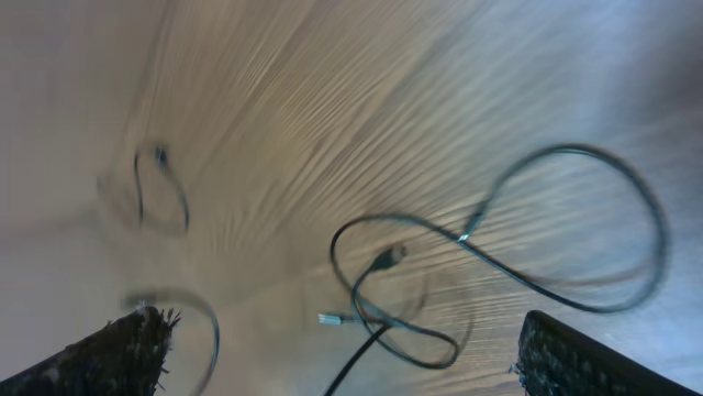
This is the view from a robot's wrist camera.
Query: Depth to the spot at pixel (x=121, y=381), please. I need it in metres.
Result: about 0.074 m
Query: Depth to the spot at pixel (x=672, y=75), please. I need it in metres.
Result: about 0.198 m
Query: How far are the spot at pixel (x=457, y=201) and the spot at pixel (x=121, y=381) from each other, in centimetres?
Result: about 27.3 cm
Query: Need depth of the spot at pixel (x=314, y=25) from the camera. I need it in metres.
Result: about 0.325 m
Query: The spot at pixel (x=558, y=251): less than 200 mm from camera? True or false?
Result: false
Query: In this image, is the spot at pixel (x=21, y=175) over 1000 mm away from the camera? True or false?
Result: false
